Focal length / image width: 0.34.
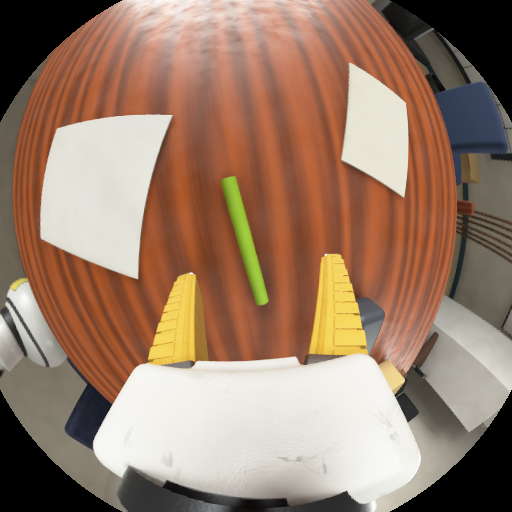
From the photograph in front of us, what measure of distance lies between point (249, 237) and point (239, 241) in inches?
0.42

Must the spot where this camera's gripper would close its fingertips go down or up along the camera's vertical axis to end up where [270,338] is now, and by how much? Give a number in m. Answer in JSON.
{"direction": "down", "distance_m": 0.098}

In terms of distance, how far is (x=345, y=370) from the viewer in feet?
0.117

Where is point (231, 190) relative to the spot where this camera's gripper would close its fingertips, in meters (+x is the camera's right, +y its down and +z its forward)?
(-0.026, -0.082, -0.012)

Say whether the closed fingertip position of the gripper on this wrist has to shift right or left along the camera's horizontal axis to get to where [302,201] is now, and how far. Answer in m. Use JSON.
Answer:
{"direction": "right", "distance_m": 0.048}

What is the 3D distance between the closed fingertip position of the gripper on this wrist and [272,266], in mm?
35

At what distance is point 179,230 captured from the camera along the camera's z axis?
6.87 inches

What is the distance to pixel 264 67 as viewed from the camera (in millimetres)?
124

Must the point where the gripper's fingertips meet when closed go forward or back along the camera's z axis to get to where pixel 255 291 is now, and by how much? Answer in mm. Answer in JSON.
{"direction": "forward", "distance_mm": 21}

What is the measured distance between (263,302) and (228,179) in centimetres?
13.5

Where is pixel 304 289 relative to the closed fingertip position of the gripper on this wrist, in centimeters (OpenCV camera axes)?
(5.8, 2.2, 4.4)

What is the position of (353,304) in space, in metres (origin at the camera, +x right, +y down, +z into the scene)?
(0.050, 0.025, 0.077)

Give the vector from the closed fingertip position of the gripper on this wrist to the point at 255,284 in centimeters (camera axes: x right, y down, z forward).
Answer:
(-0.3, 1.1, 1.7)

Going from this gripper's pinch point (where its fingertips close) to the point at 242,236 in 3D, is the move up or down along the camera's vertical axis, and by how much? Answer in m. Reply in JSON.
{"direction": "up", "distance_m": 0.039}

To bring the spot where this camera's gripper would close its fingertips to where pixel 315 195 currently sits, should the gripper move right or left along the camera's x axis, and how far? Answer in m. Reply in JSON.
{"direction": "right", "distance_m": 0.064}

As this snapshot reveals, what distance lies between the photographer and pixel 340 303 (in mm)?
80

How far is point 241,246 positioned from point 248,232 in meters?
0.016

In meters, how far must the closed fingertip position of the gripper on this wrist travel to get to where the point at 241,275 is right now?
0.035

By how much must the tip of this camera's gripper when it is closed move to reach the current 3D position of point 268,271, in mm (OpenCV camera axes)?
(12, -2, 31)

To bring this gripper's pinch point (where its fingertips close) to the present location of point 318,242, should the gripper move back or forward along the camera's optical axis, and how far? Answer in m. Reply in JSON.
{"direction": "forward", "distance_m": 0.028}
